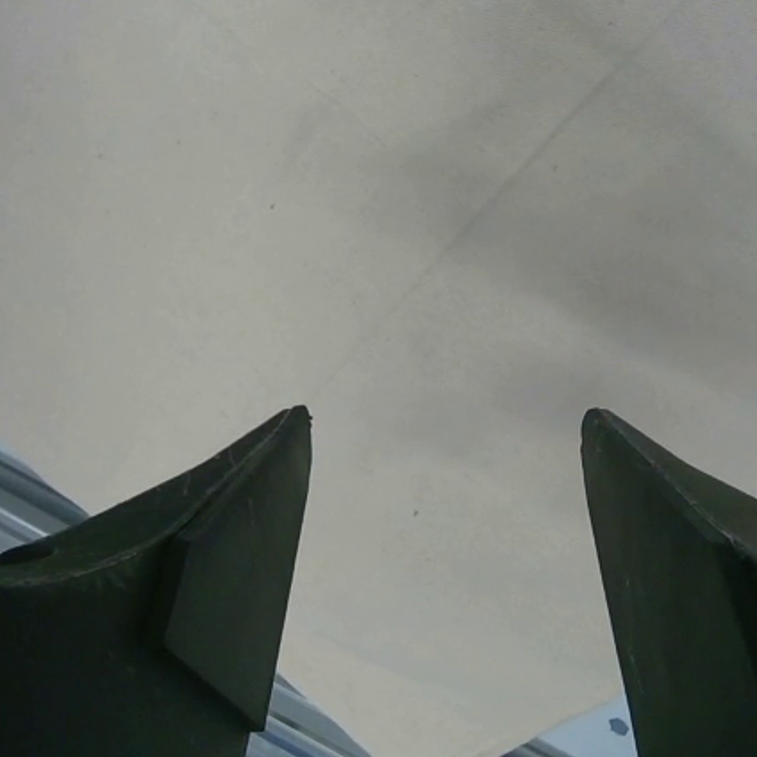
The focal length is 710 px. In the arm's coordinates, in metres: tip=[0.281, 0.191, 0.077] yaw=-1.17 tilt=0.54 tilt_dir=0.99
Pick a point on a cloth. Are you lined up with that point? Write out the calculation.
Cloth: at (456, 177)
Spot straight below the gripper: (517, 314)
Gap right in the image ≈ -0.018 m
Gap up in the image ≈ 0.039 m
Image right, in the arm's axes = (cos(yaw), sin(yaw)) = (cos(-1.17), sin(-1.17)) = (0.390, -0.921)
Image up, in the arm's axes = (-sin(yaw), cos(yaw)) = (0.921, 0.390)
Move = gap right × image right + gap up × image up = -0.018 × (0.390, -0.921) + 0.039 × (0.921, 0.390) = (0.029, 0.032) m
Goal = tip + move = (0.281, 0.191) + (0.029, 0.032) = (0.310, 0.223) m
Distance to move = √(0.029² + 0.032²) = 0.043 m
Lined up (within 0.02 m)? 0.043 ≥ 0.02, so no
